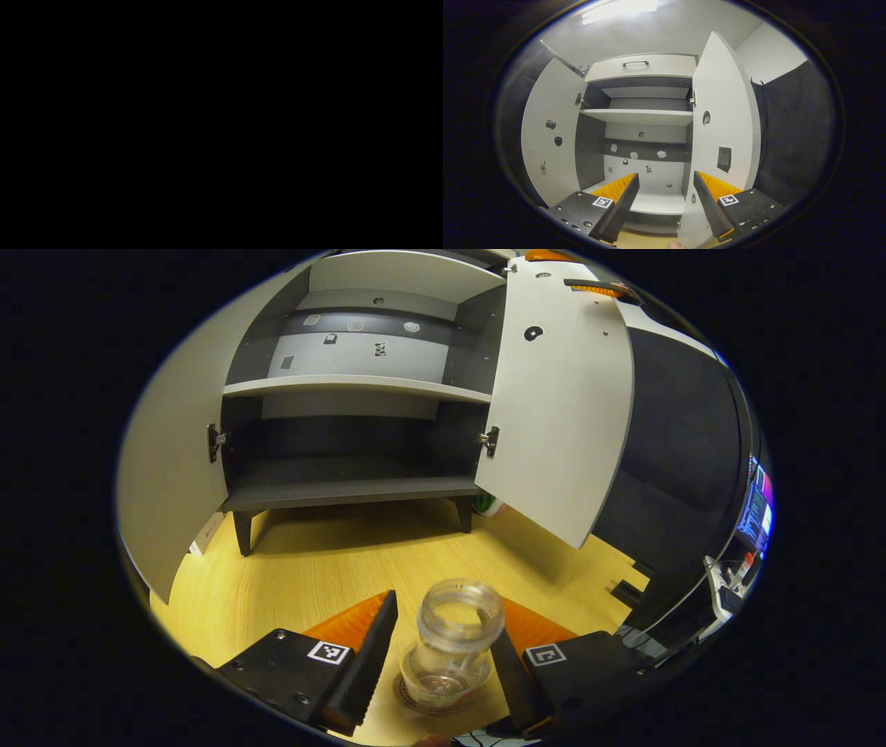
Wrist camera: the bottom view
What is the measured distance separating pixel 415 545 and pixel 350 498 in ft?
0.528

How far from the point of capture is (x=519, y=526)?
1.669 ft

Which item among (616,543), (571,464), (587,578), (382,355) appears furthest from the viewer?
(616,543)

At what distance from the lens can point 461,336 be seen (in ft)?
1.398

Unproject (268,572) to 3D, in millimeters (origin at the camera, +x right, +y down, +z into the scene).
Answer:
(-284, 132, 259)

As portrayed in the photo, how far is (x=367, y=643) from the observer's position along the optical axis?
0.256 feet

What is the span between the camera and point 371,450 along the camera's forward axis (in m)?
0.517

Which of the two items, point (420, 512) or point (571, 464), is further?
point (420, 512)

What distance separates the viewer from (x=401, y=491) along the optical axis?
33.9 cm

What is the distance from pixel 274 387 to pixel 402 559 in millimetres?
373

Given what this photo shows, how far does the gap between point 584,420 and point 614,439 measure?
0.049m

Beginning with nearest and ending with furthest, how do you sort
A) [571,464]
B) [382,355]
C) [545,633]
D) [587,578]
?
[545,633]
[571,464]
[587,578]
[382,355]

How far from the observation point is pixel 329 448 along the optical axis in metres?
0.474

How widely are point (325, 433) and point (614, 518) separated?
1178 mm

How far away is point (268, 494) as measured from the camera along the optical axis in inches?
10.39

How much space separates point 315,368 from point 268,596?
557mm

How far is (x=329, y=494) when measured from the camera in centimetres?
29.5

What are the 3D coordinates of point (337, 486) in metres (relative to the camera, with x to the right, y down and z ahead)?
(-0.164, -0.027, 0.323)

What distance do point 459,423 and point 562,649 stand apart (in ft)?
1.552

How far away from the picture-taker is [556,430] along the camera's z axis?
251 mm

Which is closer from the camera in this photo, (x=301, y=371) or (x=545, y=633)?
(x=545, y=633)

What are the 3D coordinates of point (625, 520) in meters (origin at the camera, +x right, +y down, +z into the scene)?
(0.849, 0.096, 0.755)

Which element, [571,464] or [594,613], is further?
[594,613]
